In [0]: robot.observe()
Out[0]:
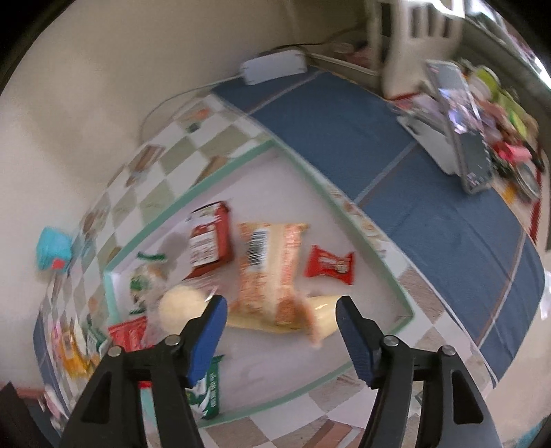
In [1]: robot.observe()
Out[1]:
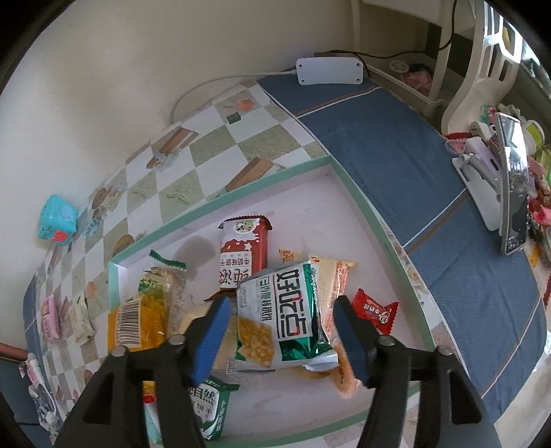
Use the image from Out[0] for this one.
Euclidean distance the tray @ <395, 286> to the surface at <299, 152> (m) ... 0.188
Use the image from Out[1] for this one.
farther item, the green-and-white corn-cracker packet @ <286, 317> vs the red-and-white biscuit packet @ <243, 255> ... red-and-white biscuit packet
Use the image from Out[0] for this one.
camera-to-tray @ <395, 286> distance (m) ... 0.153
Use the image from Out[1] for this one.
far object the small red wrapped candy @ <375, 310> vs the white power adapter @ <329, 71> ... white power adapter
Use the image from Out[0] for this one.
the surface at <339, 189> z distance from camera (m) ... 0.217
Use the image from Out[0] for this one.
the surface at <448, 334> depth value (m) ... 0.144
